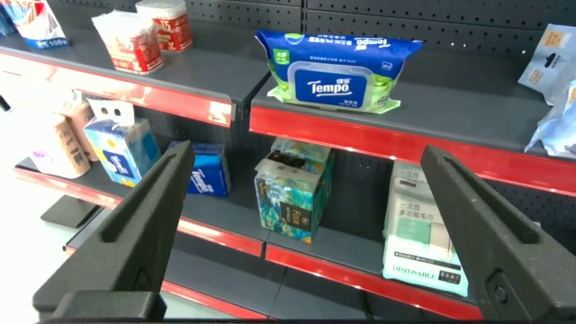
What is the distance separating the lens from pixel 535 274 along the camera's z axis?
0.227ft

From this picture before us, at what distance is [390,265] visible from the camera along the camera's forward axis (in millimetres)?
614

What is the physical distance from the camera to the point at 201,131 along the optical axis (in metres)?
0.894

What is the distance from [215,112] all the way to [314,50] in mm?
175

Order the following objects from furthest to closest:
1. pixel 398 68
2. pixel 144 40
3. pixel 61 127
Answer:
pixel 61 127
pixel 144 40
pixel 398 68

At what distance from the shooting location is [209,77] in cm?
47.4

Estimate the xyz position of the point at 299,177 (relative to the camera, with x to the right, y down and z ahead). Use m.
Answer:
(0.020, 0.020, 0.583)

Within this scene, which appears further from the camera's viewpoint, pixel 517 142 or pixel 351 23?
pixel 351 23

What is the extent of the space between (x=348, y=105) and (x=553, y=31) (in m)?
0.289

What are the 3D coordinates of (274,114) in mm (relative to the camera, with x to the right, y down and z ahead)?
(-21, -76, 425)

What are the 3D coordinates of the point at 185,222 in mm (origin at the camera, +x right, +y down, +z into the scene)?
(-252, 134, 719)

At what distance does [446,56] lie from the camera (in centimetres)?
55.0

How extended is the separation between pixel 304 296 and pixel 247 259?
0.732 feet

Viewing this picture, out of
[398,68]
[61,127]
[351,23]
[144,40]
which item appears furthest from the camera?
[61,127]

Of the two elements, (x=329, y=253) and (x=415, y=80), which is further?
(x=329, y=253)

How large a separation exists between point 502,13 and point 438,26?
3.79 inches

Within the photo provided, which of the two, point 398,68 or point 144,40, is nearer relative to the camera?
point 398,68

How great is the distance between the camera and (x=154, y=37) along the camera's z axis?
1.556 ft

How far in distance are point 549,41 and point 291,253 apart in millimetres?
566

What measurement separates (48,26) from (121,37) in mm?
224

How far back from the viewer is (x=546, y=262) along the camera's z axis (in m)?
0.072

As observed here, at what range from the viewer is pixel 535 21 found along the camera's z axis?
493 mm

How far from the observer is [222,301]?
90.3cm
